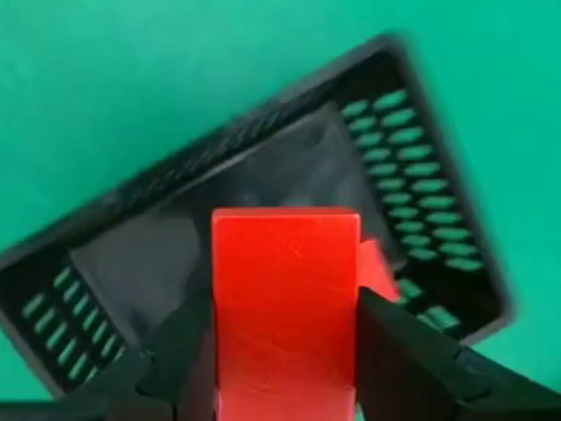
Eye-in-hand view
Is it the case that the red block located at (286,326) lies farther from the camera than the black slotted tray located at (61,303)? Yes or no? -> No.
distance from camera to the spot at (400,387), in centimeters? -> 7.6 cm.
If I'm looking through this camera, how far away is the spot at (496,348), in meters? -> 0.238 m.
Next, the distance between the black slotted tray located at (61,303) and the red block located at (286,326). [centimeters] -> 11.3 cm.
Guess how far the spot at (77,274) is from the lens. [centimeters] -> 18.6 cm.
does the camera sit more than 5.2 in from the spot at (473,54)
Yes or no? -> Yes.
